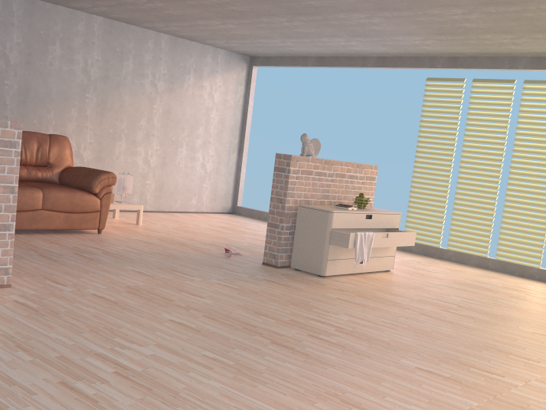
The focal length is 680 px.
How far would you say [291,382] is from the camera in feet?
10.5

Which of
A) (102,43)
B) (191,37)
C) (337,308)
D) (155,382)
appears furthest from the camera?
(191,37)

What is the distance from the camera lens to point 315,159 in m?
6.47

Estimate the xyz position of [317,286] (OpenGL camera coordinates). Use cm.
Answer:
(37, -68, -567)

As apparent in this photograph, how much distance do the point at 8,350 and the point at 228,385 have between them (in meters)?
1.06

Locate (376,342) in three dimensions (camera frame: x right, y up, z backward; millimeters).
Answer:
(629, -839, -4083)

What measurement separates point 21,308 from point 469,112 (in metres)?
5.97

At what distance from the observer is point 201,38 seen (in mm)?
9485

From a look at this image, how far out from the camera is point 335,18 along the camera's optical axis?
6924 mm

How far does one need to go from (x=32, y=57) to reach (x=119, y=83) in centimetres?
122

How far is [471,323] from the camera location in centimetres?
491

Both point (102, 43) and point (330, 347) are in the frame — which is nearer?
point (330, 347)

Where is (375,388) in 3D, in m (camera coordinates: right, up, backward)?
(0.50, -0.89, -3.25)

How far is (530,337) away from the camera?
4694mm

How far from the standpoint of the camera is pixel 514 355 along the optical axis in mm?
4148

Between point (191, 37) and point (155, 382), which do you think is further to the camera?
point (191, 37)

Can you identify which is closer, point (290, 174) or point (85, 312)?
point (85, 312)

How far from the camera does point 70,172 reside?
7.35 meters

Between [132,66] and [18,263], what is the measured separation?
4.57 m

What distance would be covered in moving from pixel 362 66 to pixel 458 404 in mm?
6710

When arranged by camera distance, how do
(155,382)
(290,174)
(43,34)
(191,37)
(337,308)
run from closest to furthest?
(155,382) → (337,308) → (290,174) → (43,34) → (191,37)

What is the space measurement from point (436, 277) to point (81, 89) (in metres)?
4.95

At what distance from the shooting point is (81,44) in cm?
859
